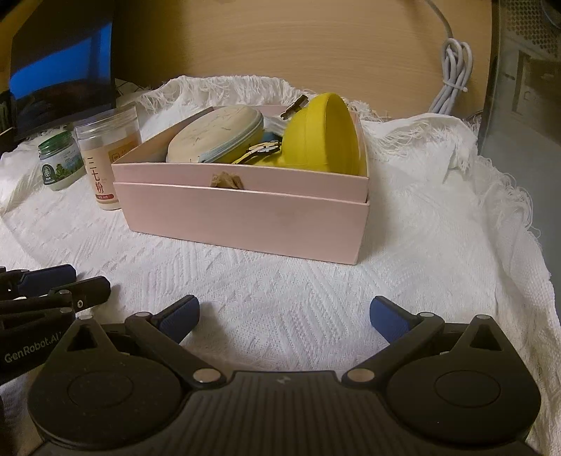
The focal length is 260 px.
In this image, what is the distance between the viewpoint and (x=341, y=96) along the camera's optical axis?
33.6 centimetres

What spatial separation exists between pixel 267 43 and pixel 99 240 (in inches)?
13.94

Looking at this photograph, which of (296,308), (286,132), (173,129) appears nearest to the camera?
(296,308)

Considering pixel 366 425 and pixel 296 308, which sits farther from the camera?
pixel 296 308

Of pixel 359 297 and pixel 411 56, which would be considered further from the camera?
pixel 411 56

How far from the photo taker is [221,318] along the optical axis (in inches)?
5.59

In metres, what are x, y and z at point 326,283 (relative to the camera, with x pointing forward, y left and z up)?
(0.163, -0.027, -0.029)

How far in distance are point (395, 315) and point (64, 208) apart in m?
0.369

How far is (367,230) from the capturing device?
0.202 metres

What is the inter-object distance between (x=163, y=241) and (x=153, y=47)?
0.438 metres

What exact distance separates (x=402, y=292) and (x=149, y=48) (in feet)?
1.877

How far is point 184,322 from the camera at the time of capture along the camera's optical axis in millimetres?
109

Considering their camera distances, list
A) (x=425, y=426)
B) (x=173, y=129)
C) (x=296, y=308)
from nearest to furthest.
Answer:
(x=425, y=426), (x=296, y=308), (x=173, y=129)

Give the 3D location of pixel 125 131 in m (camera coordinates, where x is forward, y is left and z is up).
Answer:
(0.204, 0.156, 0.105)

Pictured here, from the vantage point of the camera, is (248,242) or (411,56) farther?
(411,56)

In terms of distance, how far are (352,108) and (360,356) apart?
1.101 feet

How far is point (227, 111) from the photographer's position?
0.216 meters

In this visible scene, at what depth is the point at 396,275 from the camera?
0.541 ft

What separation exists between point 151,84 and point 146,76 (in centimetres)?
2.5

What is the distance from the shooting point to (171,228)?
0.190 m

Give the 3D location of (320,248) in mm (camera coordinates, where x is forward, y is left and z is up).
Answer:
(171, -24, -6)

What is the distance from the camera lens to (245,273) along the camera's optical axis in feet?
0.557

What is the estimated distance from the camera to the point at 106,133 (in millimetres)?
189
